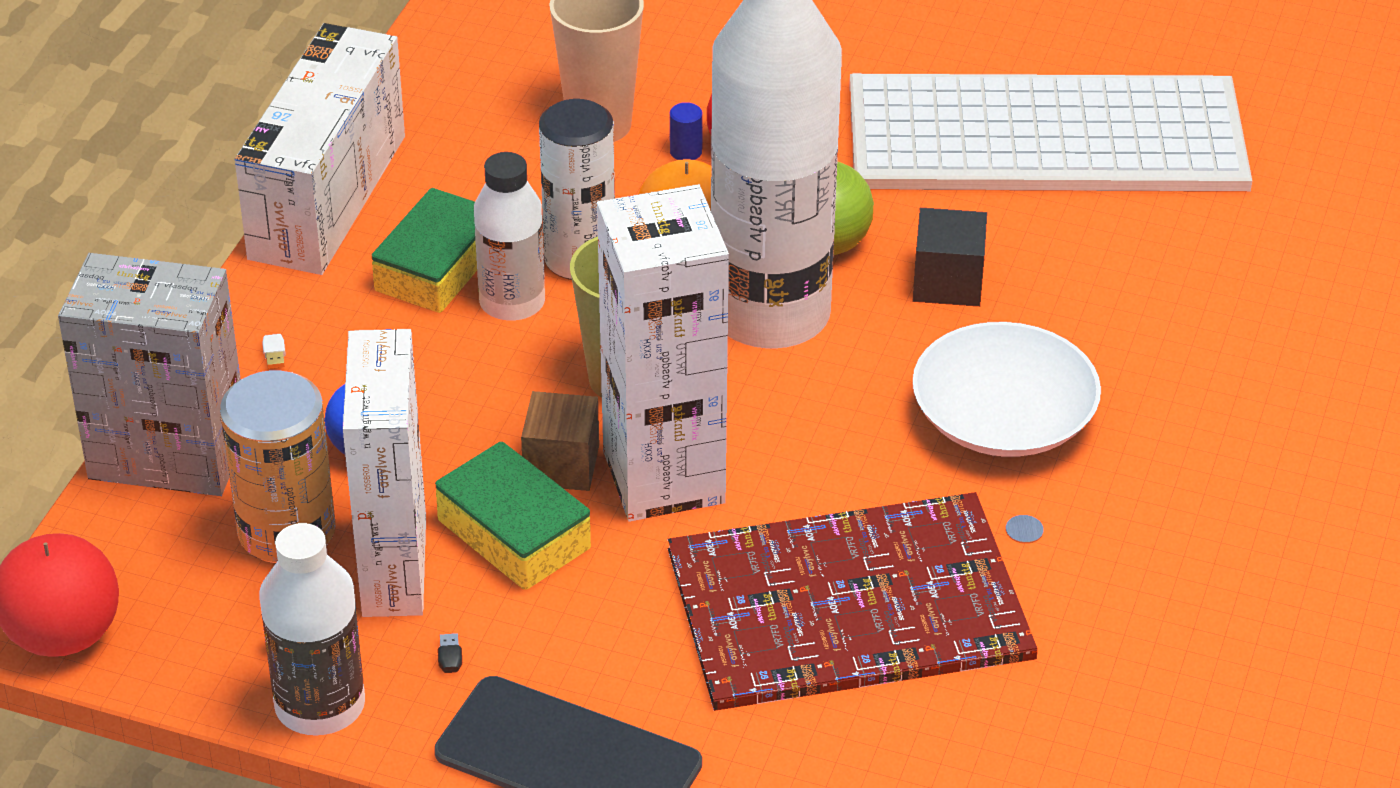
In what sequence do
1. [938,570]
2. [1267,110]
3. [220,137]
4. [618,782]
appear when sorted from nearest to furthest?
1. [618,782]
2. [938,570]
3. [1267,110]
4. [220,137]

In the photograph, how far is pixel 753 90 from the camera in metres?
2.092

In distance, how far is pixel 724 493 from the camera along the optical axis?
6.973 ft

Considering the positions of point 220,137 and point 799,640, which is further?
point 220,137

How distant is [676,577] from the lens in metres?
2.081

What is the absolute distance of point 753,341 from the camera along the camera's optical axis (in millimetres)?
2246

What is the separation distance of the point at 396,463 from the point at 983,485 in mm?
428

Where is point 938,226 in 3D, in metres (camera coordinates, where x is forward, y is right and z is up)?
(2.271, 0.173, 0.122)

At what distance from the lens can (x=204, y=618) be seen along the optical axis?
6.739 feet

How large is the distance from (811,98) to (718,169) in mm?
99

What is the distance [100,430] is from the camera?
6.927 ft

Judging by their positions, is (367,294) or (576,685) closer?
(576,685)

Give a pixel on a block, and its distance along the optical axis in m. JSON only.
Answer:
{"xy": [950, 256], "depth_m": 2.251}

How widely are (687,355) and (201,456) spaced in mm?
345

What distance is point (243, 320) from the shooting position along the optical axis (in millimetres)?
2268

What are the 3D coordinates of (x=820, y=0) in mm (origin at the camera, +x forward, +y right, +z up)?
(2556, 98, 322)

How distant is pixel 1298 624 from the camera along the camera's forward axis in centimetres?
205.3

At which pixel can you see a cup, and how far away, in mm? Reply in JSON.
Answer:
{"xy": [599, 53], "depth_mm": 2347}

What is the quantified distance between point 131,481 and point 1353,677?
0.829m
